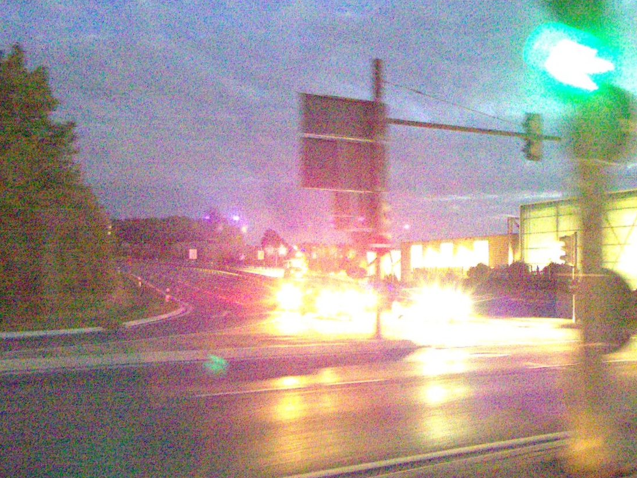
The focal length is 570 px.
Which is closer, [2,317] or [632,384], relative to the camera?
[632,384]

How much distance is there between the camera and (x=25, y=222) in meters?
28.3

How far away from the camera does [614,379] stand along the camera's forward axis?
8.71 metres

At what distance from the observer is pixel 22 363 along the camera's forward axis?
10125mm

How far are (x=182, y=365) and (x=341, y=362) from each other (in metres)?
2.90

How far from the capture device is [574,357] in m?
3.93

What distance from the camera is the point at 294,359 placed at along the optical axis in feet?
36.7

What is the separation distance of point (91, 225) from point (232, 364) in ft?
102

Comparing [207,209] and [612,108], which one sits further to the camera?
[207,209]

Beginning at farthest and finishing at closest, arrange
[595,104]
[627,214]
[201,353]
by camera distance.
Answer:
[627,214] → [201,353] → [595,104]

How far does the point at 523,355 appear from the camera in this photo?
38.5 feet

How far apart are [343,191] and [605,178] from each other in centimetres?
1098

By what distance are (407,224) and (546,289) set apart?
36.3 m

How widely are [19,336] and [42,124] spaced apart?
15645 millimetres

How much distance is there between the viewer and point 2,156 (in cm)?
2456

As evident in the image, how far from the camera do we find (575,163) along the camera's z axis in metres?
3.97

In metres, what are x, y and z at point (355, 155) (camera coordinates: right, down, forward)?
(0.98, -2.11, 15.09)

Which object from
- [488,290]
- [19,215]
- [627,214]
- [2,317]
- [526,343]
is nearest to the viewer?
[526,343]

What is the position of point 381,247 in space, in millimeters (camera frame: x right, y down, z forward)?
(1650, 223, 14778)

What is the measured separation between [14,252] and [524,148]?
794 inches

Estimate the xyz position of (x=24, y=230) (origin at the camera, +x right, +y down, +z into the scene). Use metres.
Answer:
(-13.06, -0.35, 26.14)

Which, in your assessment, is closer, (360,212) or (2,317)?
(360,212)

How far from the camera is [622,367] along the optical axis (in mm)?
10121
